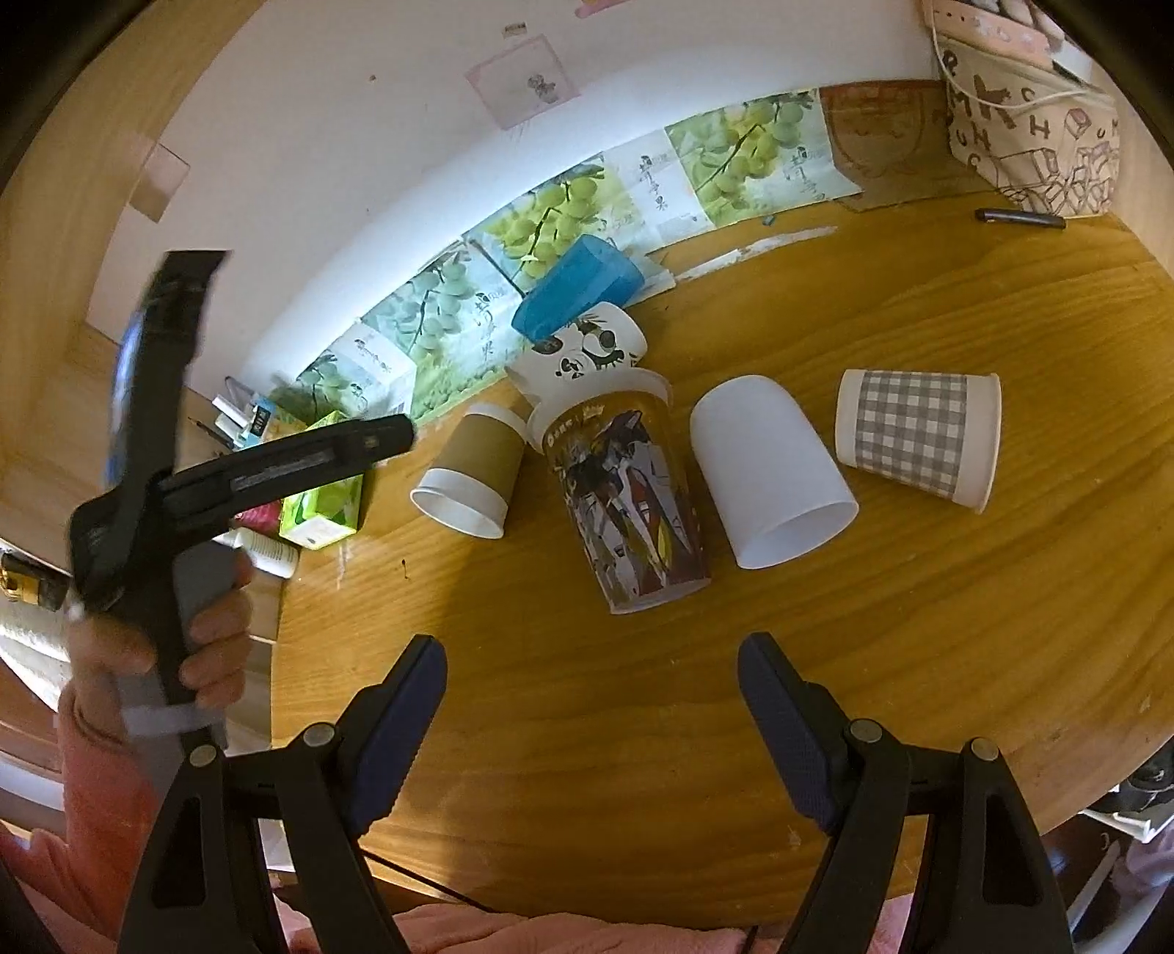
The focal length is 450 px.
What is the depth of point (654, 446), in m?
0.22
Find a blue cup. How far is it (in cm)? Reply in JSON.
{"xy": [593, 273], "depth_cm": 30.7}
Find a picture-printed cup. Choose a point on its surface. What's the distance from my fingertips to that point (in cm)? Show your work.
Where the fingertips would meet: pixel (597, 642), depth ≈ 12.9 cm
Picture-printed cup: pixel (601, 435), depth ≈ 22.0 cm
Ahead = object depth − fingertip depth = 22.0 − 12.9 = 9.1 cm
Right of the fingertips ≈ 0.2 cm
Down from the fingertips ≈ -7.7 cm
Distance = √(ahead² + right² + down²) = √(9.1² + 0.2² + (-7.7)²) = 11.9 cm
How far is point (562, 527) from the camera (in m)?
0.30
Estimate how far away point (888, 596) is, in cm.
19.4
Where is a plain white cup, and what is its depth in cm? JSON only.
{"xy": [780, 492], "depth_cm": 18.8}
